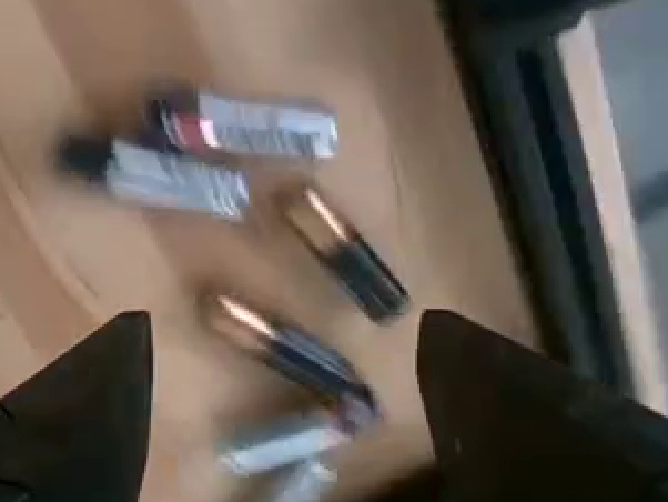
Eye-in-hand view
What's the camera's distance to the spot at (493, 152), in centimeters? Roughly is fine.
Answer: Looking through the camera, the spot at (493, 152) is about 22 centimeters away.
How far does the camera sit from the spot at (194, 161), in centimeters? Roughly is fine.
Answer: The spot at (194, 161) lies at roughly 18 centimeters from the camera.
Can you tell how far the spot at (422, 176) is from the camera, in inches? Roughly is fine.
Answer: In this image, the depth of the spot at (422, 176) is roughly 8 inches.
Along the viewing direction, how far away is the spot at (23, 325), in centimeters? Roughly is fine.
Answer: The depth of the spot at (23, 325) is 19 centimeters.
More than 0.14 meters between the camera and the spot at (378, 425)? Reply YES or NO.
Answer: YES
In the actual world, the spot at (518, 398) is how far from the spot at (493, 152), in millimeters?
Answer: Taking depth into account, the spot at (518, 398) and the spot at (493, 152) are 146 millimeters apart.
